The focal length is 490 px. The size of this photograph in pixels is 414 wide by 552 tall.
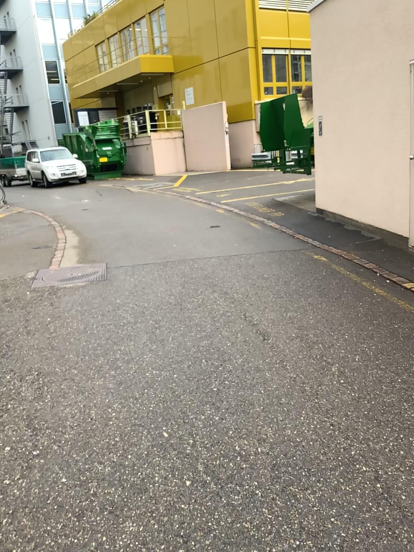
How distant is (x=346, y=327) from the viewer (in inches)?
154

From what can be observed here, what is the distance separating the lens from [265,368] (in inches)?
130

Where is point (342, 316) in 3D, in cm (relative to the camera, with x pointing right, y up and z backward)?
(114, -34, -414)

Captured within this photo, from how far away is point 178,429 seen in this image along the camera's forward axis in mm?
2670

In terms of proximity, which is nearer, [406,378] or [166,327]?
[406,378]

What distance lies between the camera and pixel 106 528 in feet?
6.68

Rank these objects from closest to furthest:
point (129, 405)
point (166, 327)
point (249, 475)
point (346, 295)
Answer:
1. point (249, 475)
2. point (129, 405)
3. point (166, 327)
4. point (346, 295)

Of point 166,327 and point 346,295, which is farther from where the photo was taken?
point 346,295

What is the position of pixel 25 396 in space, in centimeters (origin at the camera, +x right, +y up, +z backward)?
(-113, -75, -310)

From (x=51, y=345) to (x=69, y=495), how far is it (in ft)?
5.84

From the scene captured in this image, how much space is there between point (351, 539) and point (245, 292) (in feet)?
9.91

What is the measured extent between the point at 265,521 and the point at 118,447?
0.88 meters

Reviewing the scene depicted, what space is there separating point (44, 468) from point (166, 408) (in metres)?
0.74

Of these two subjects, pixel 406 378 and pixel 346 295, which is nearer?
pixel 406 378

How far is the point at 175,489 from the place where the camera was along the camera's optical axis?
2.23 meters

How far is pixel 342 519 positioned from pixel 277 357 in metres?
1.50

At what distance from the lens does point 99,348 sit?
3751mm

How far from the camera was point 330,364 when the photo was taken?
10.8 feet

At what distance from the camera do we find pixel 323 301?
4.48 m

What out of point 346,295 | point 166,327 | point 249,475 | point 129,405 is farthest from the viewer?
point 346,295

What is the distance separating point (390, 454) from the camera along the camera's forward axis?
237 centimetres

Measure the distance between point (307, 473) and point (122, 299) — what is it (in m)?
2.89

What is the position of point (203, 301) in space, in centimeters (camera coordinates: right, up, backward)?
(-3, -24, -461)
